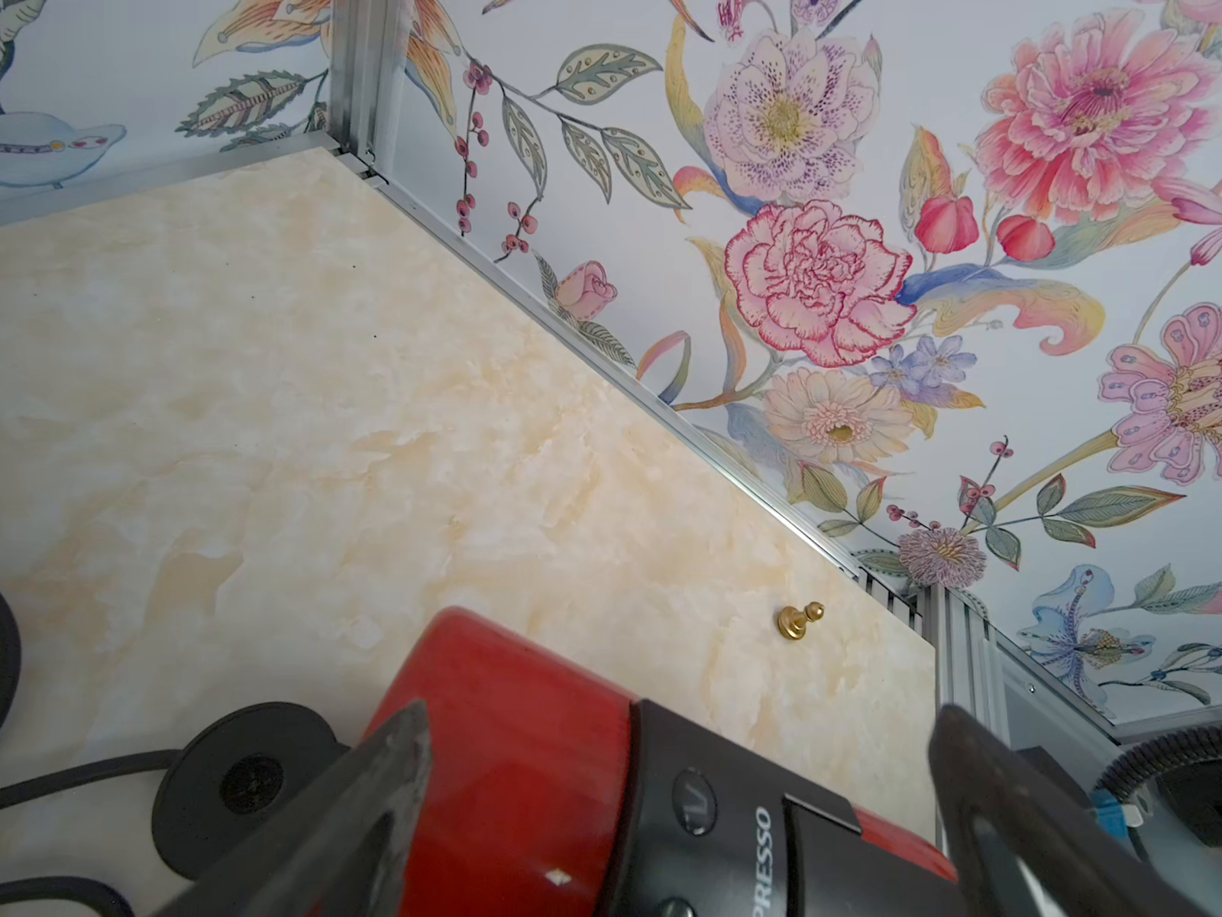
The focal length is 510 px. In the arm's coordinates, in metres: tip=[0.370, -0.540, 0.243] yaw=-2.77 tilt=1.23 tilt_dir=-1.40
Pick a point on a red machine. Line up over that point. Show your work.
Red machine: pixel (590, 807)
Spot straight below the gripper: (609, 770)
Error right in the image ≈ -0.004 m
Error up in the image ≈ -0.007 m
Image right, in the arm's axes = (cos(yaw), sin(yaw)) = (cos(-2.77), sin(-2.77)) = (-0.932, -0.363)
Image up, in the arm's axes = (-sin(yaw), cos(yaw)) = (0.363, -0.932)
Move = error right × image right + error up × image up = -0.004 × (-0.932, -0.363) + (-0.007) × (0.363, -0.932) = (0.001, 0.008) m
New position = tip + move = (0.370, -0.540) + (0.001, 0.008) = (0.371, -0.532) m
Distance to move = √(0.001² + 0.008²) = 0.008 m
Lined up before the move (within 0.02 m)? 0.008 < 0.02, so yes
